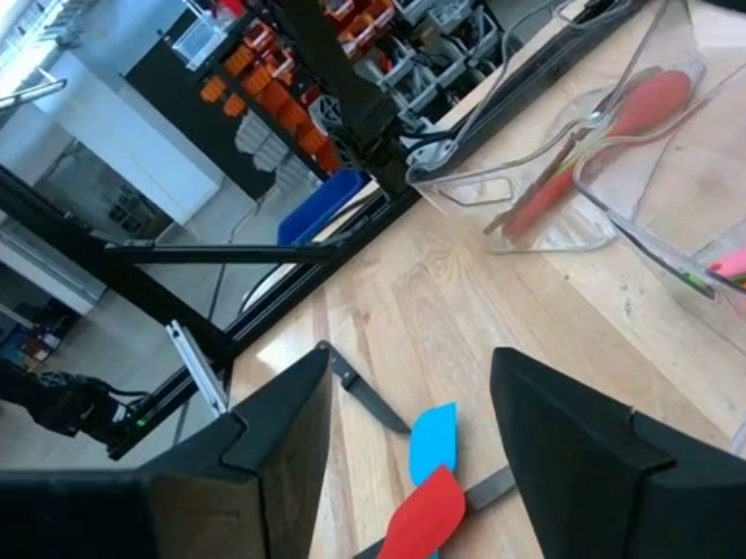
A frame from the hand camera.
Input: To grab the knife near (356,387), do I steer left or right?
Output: Left.
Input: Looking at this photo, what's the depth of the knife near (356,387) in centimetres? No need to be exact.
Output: 48 centimetres.
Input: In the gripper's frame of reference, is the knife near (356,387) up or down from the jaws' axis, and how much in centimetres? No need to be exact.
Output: 21 centimetres down.
